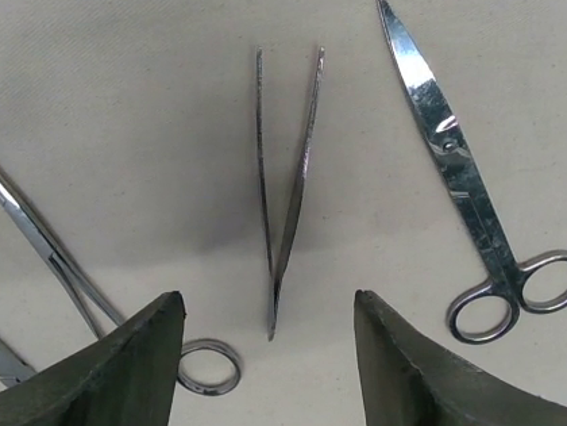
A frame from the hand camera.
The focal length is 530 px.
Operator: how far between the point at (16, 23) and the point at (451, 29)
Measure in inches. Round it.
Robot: ~4 in
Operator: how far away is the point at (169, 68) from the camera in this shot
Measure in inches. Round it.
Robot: Estimated at 5 in.
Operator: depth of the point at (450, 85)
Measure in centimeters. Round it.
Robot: About 14 cm.
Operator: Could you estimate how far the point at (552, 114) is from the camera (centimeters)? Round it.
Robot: Roughly 15 cm from the viewpoint.
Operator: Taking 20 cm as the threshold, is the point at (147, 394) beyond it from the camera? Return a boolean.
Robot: false
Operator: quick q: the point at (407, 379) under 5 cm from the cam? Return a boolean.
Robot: false
